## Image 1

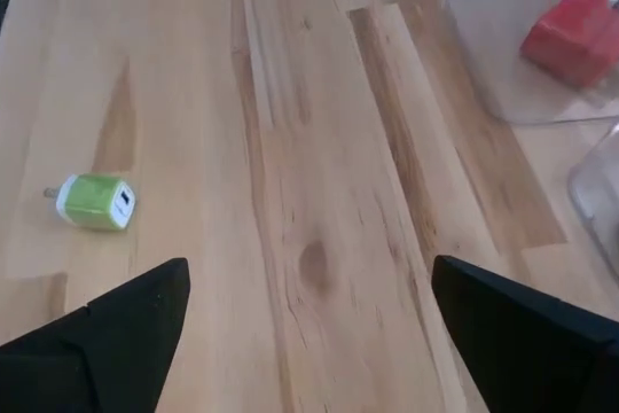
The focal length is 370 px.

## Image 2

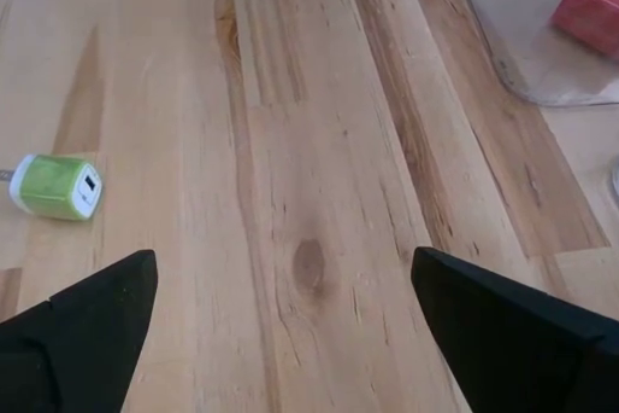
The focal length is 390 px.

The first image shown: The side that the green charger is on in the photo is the left.
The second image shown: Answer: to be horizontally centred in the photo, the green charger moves right.
